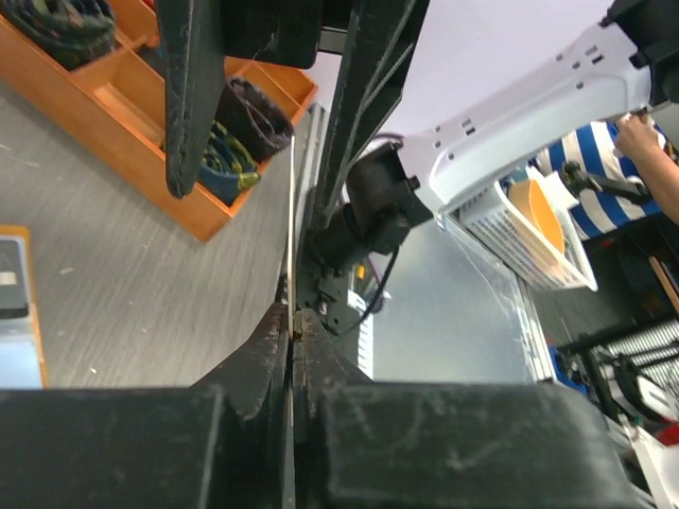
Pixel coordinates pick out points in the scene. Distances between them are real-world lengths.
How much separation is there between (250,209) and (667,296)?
9.687 feet

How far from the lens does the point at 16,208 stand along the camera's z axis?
309 millimetres

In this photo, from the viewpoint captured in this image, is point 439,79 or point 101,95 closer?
point 101,95

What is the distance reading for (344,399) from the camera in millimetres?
34

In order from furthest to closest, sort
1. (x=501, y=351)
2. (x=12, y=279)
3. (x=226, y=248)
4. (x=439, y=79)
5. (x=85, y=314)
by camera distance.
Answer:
(x=501, y=351) → (x=439, y=79) → (x=226, y=248) → (x=85, y=314) → (x=12, y=279)

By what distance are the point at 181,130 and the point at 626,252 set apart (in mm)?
4039

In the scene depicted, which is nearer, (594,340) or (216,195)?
(216,195)

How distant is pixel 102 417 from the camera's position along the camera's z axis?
0.031 meters

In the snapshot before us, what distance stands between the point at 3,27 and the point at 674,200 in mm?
1512

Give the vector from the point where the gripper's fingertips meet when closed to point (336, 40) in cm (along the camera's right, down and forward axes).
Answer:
(1.5, -10.9, 4.5)

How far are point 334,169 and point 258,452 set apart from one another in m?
0.111

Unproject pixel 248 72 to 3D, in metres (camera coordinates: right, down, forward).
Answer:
(-0.113, -0.225, 0.558)

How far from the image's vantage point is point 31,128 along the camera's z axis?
1.145 feet

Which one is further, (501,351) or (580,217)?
(580,217)

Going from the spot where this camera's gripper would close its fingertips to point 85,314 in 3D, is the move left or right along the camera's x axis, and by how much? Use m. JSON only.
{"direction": "left", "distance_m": 0.163}

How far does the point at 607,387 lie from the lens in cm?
291.2

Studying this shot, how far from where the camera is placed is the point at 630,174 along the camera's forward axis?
1.388 m

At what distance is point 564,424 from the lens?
0.034m

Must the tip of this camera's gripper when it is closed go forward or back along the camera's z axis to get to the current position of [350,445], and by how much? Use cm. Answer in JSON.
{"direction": "back", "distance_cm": 11.6}

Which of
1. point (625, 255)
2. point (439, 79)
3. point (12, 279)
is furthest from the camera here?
point (625, 255)

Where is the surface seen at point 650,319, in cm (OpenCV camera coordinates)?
(195.3, 41.2, 306.3)

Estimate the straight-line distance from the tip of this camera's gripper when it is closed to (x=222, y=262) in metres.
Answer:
0.294

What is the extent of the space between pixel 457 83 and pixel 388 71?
1.966ft

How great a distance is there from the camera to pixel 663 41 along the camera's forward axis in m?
0.354

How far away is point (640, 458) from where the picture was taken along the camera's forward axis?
0.948m

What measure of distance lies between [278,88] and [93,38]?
10.23 inches

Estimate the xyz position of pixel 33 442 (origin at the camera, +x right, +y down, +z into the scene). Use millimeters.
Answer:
(-21, 13, 29)
